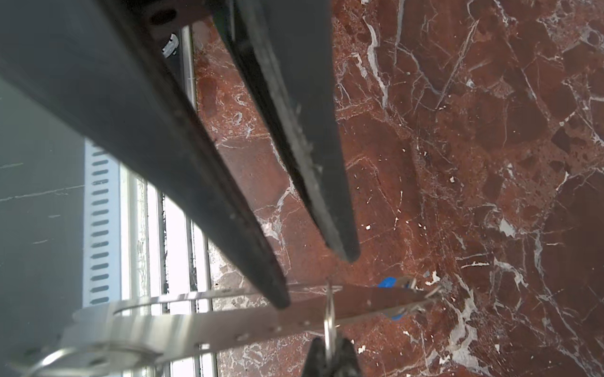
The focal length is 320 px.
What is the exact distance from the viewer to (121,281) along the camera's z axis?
1.201 feet

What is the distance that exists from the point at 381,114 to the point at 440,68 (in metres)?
0.100

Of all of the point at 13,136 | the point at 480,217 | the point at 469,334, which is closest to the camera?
the point at 469,334

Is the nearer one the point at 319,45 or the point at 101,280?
the point at 319,45

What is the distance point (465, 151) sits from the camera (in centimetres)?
37.3

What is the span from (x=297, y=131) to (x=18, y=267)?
1.459 feet

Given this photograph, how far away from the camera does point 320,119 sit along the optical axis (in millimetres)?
60

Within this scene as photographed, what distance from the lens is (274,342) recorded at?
1.136 feet

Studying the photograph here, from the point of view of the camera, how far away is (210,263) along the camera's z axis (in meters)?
0.367

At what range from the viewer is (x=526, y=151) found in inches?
14.52

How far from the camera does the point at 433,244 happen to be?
35.5 centimetres

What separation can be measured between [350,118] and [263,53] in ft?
1.142

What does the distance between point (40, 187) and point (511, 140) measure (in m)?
0.556

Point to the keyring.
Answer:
[198,326]

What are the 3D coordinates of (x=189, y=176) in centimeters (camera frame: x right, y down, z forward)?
(-1.9, -0.2, 5.8)

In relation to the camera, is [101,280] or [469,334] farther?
[101,280]

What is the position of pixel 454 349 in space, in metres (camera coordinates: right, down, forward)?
(0.160, 0.157, 0.334)

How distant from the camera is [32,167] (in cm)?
39.7
